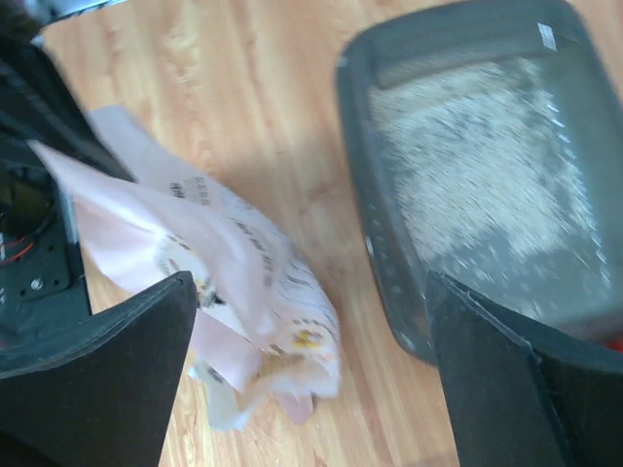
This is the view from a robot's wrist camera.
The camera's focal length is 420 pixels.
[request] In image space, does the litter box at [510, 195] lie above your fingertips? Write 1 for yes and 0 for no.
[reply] 1.
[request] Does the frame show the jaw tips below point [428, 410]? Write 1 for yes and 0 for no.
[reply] 0.
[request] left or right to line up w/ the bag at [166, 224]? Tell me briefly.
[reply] Hmm, left.
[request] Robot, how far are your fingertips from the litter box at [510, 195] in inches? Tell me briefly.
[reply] About 15 inches.
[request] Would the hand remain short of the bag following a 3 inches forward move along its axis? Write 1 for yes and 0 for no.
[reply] 0
